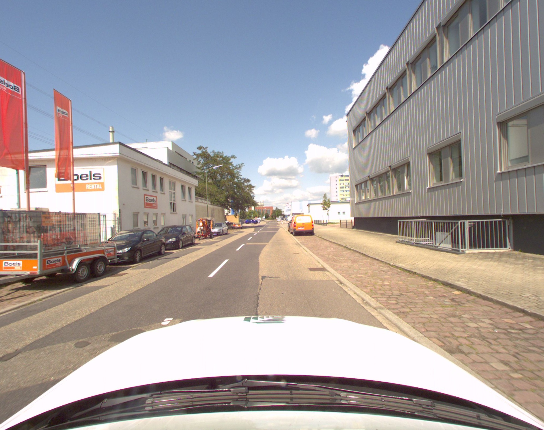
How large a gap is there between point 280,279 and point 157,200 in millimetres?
16923

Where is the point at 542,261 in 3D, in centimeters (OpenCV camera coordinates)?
(685, 117, 683)

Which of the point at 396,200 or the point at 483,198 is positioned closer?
the point at 483,198

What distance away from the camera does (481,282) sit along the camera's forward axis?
5531 millimetres

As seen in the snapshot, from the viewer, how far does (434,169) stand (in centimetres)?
1205

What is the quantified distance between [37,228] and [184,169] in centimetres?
3492

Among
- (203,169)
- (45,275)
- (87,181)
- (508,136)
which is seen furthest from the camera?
(203,169)

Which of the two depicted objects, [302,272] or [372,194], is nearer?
[302,272]

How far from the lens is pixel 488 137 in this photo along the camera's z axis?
29.0ft

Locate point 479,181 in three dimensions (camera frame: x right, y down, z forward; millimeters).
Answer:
(7134, -1133, 9218)

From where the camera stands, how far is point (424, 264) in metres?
7.59

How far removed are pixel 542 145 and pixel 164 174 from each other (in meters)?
21.4

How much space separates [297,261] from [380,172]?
429 inches

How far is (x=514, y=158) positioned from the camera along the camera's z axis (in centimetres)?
841

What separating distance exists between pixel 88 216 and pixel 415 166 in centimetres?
1694

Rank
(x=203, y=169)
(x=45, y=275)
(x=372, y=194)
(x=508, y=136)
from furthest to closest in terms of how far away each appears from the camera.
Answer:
(x=203, y=169) → (x=372, y=194) → (x=508, y=136) → (x=45, y=275)

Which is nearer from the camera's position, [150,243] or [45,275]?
[45,275]

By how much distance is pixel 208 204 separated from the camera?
1372 inches

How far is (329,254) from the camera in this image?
11.2m

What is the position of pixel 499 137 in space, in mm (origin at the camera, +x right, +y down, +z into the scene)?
(7107, -2408, 8438)

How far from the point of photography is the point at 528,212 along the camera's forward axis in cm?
757

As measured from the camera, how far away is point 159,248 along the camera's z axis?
480 inches

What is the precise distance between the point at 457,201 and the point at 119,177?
693 inches
